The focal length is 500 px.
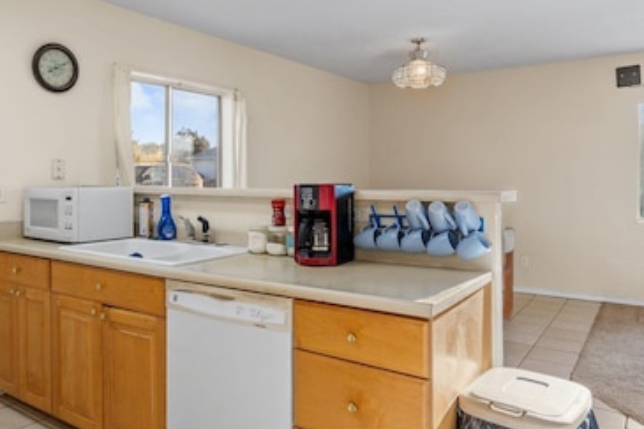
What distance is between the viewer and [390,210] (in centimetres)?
215

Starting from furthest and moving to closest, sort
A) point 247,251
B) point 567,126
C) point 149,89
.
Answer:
point 567,126 > point 149,89 > point 247,251

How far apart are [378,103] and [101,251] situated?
478 centimetres

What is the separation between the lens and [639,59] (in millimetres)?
4999

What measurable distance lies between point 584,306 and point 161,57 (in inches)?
180

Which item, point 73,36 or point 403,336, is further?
point 73,36

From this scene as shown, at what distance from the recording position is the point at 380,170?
664 centimetres

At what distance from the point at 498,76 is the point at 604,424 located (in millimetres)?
4033

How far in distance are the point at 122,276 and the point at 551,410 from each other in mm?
1667

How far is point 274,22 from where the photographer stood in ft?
13.0

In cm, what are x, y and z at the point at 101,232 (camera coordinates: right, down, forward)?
(-127, 10, 281)

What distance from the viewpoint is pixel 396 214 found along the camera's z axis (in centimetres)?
212

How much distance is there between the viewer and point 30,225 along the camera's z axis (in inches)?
113

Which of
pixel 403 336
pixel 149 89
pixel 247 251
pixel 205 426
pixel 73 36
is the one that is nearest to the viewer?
pixel 403 336

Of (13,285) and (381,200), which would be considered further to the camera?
(13,285)

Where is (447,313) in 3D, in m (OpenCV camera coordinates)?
(0.38, 0.30, 1.54)

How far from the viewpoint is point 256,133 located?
16.1 ft

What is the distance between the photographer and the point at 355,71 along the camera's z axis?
5.79 meters

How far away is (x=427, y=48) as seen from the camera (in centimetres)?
480

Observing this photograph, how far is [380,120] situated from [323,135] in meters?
1.13

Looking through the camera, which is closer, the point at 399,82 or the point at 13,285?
the point at 13,285

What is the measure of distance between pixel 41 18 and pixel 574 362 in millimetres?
4182

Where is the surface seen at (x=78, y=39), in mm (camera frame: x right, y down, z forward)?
(-1639, -1176, 3223)
